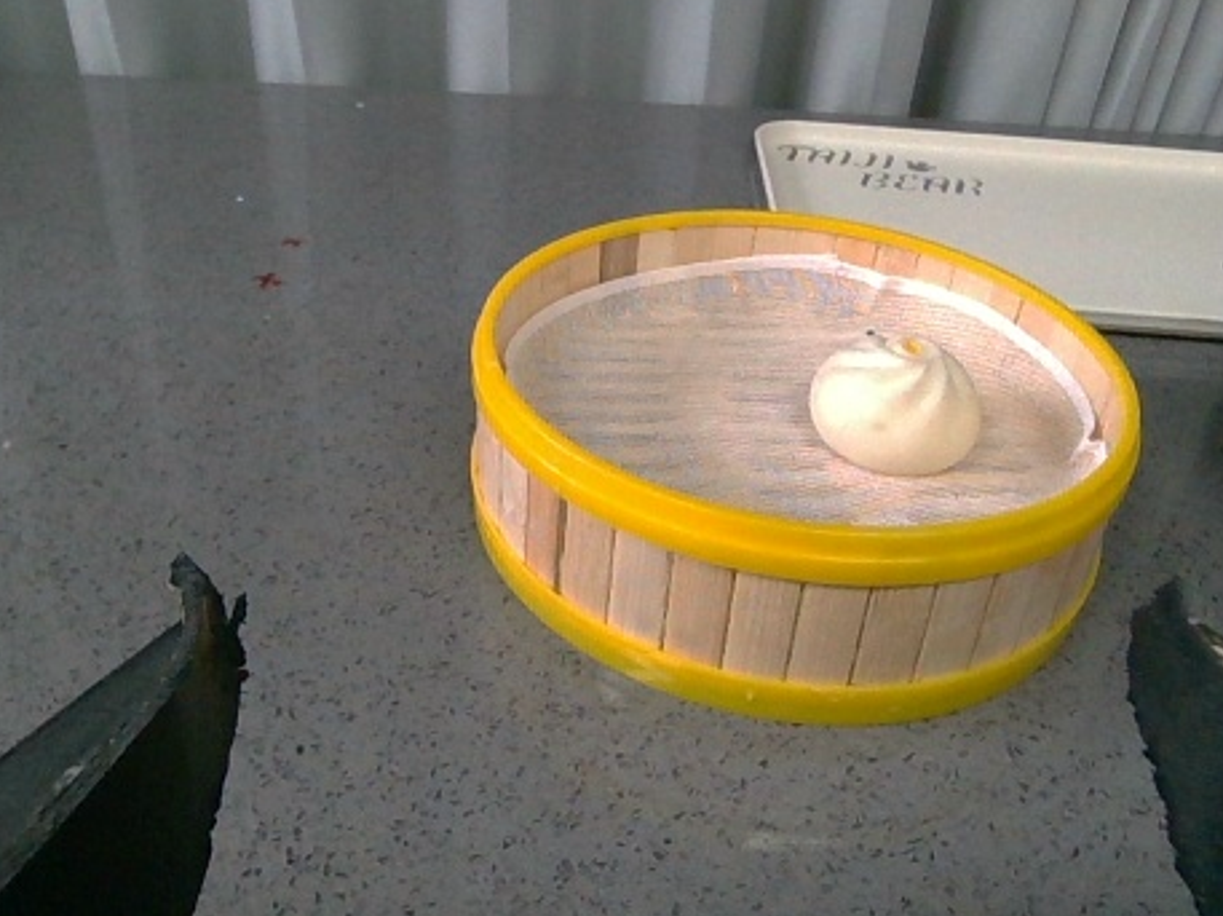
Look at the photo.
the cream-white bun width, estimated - 5.7 cm
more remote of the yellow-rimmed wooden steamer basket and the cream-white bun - the cream-white bun
